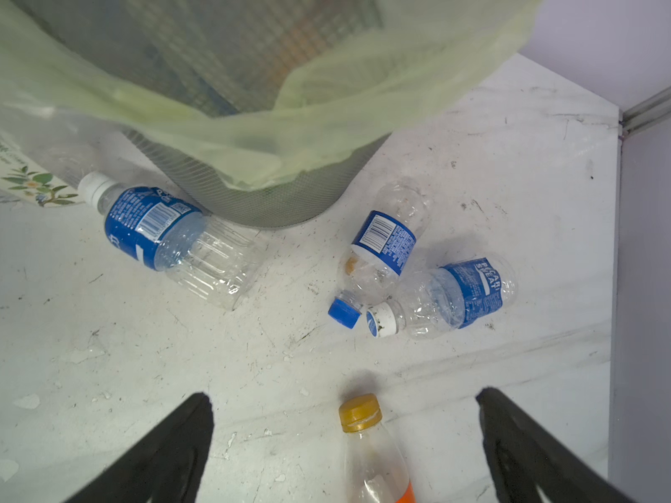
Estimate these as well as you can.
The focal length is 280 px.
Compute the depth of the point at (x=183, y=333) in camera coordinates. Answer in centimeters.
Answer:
28.0
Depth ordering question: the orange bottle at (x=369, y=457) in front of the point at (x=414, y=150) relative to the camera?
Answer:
Yep
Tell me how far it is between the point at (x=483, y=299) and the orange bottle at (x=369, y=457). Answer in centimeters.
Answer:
19.0
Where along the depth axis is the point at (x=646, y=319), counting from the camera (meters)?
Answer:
0.413
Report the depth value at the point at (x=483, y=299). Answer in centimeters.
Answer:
28.5
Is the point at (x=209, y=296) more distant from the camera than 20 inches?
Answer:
Nope
